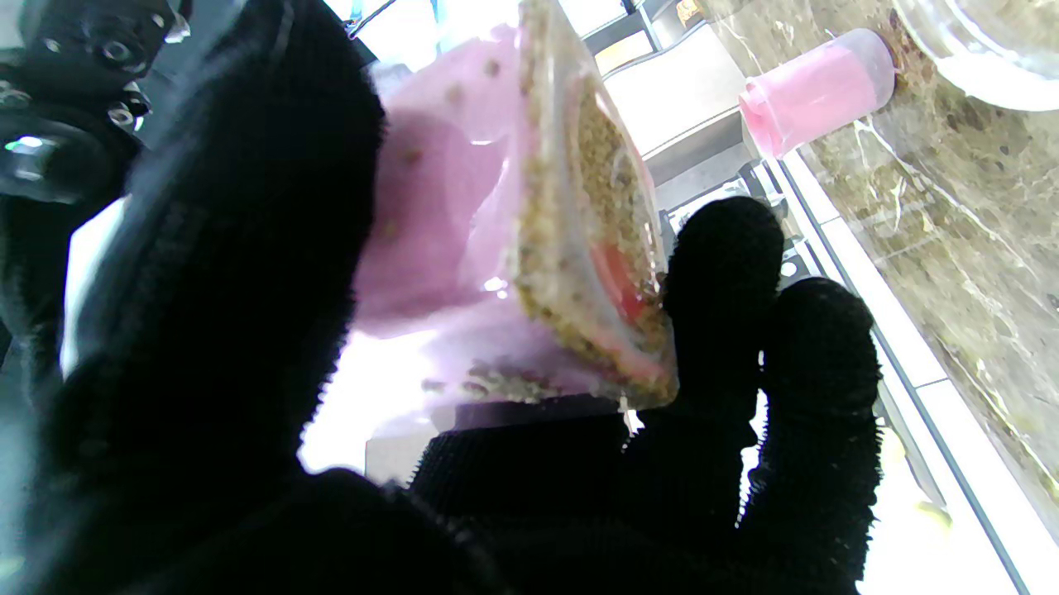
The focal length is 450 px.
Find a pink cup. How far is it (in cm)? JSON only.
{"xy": [829, 88], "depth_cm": 30.9}
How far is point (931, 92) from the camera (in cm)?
26.6
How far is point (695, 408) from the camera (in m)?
0.097
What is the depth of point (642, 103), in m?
0.859
